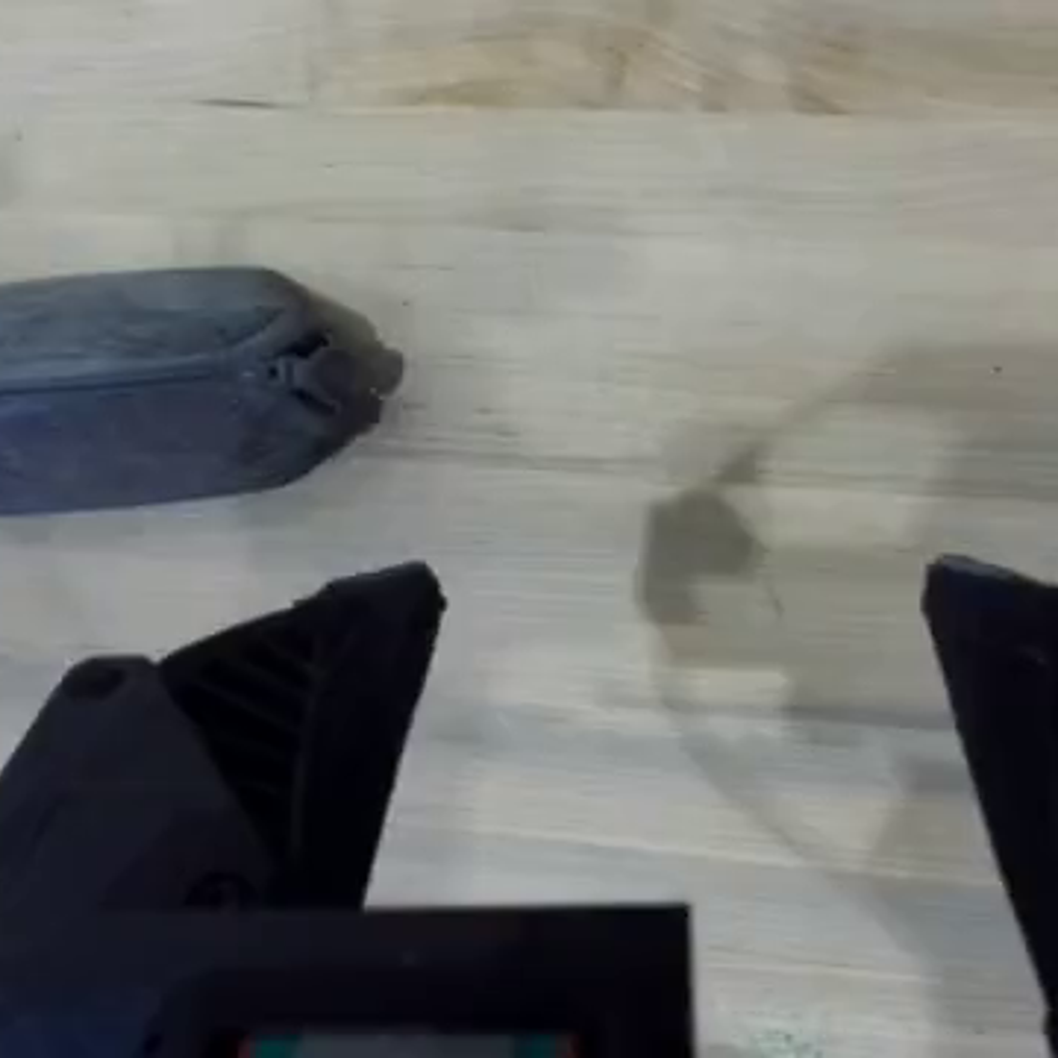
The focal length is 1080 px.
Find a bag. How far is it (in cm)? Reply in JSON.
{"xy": [45, 383], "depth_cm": 34.1}
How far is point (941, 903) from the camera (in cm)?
40.7
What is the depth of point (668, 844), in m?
0.418
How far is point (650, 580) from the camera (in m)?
0.412
